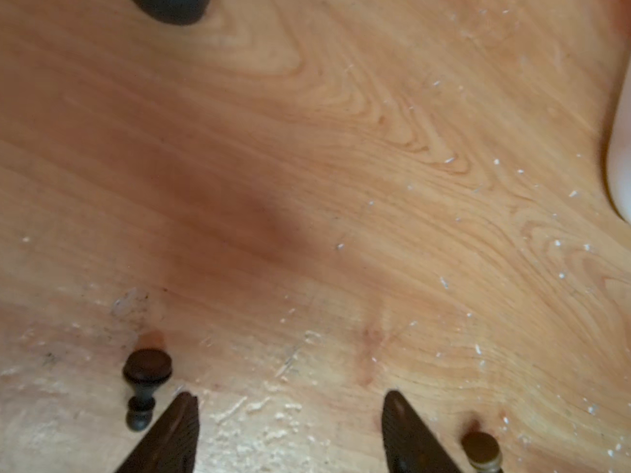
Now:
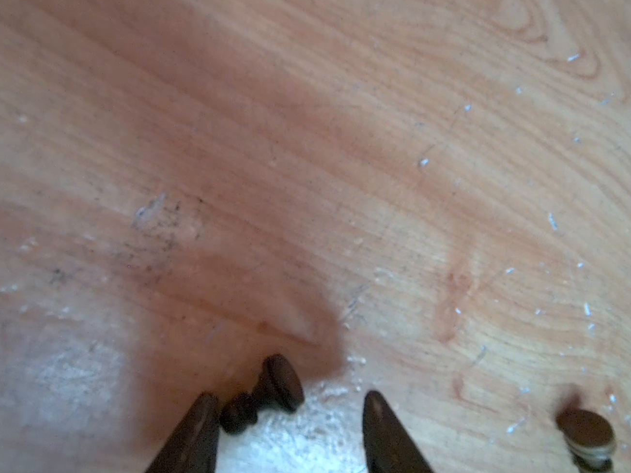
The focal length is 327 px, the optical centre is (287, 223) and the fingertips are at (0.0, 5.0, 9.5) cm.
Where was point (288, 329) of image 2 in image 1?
[237, 386]
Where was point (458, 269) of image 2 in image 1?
[371, 326]
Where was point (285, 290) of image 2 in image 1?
[234, 354]
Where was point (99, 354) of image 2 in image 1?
[81, 419]
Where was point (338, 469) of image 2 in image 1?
out of view
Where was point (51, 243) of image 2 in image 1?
[45, 332]
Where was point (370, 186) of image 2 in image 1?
[299, 268]
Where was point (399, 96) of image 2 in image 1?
[318, 199]
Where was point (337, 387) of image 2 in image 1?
[278, 430]
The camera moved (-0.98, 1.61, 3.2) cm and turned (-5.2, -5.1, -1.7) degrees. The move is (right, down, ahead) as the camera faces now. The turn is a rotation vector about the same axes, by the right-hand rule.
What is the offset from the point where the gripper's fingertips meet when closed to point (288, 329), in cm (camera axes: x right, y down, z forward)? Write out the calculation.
Match in image 1: (237, 386)
Lens distortion: small
Without the rotation = (237, 386) rotated by (5.2, 5.1, 1.7) degrees = (264, 348)
Disparity in x = 264 - 288 = -24 px
Pixels from centre = 264 - 287 = -23 px
Depth = (focal length * move right - pixels from centre * move ahead) / disparity = (327 * (-0.98) - (-23) * 3.2) / (-24) = (-320.46 - (-73.6)) / (-24) = -246.86 / (-24) = 10.3 cm
Right of the camera ≈ 0.0 cm
Down from the camera ≈ 3.1 cm
Offset = (right, down, depth) - fingertips = (0.0, 3.1, 10.3) - (0.0, 5.0, 9.5) = (0.0, -1.9, 0.8) cm
Between the fingers? maybe
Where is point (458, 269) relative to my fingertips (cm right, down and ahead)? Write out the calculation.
Match in image 1: (371, 326)
Lens distortion: small
Without the rotation = (371, 326) rotated by (5.2, 5.1, 1.7) degrees = (398, 299)
Disparity in x = 398 - 458 = -60 px
Pixels from centre = 398 - 287 = 111 px
Depth = (focal length * move right - pixels from centre * move ahead) / disparity = (327 * (-0.98) - 111 * 3.2) / (-60) = (-320.46 - 355.2) / (-60) = -675.66 / (-60) = 11.3 cm
Right of the camera = (x - centre x) * depth / focal length = (458 - 287) * 11.3 / 327 = 5.9 cm
Down from the camera = (y - centre y) * depth / focal length = (269 - 223) * 11.3 / 327 = 1.6 cm
Offset = (right, down, depth) - fingertips = (5.9, 1.6, 11.3) - (0.0, 5.0, 9.5) = (5.9, -3.4, 1.8) cm
Between the fingers? no
